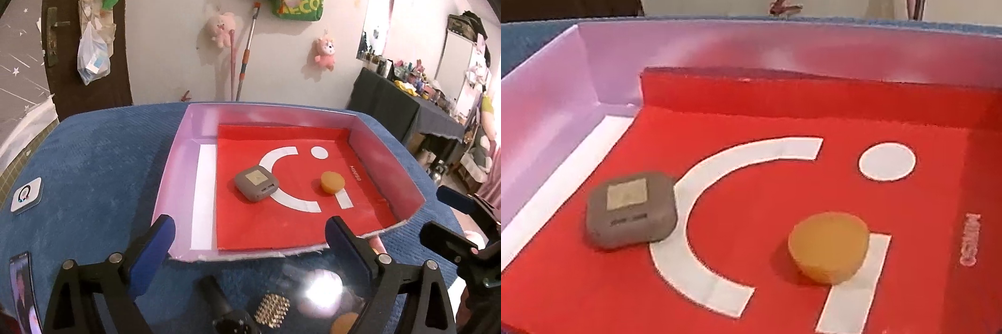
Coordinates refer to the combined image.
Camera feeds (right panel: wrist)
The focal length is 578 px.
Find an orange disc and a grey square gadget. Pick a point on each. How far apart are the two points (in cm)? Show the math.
Orange disc: pixel (828, 249), depth ≈ 26.2 cm
Grey square gadget: pixel (631, 213), depth ≈ 29.7 cm
Offset in the image plane ≈ 9.9 cm
Depth offset = 29.7 - 26.2 = 3.5 cm
Straight-line distance = sqrt(offset in the image plane^2 + depth offset^2) = sqrt(9.9^2 + 3.5^2) = 10.5 cm
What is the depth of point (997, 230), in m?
0.27
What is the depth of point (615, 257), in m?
0.30
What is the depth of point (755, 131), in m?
0.37
